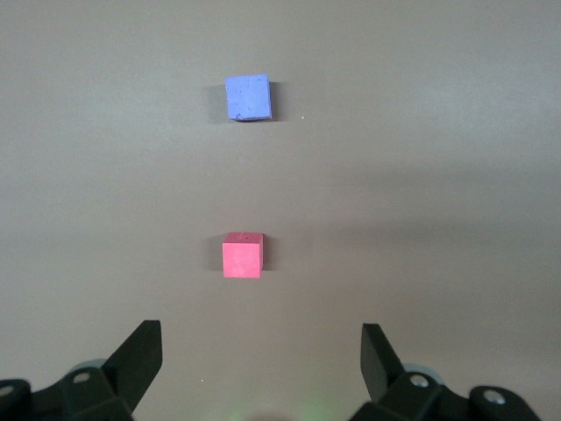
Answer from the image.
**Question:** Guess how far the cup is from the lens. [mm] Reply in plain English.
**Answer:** I can't tell, because I don't see any cup.

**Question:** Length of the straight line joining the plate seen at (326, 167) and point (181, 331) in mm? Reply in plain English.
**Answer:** The camera can't see the plate from here.

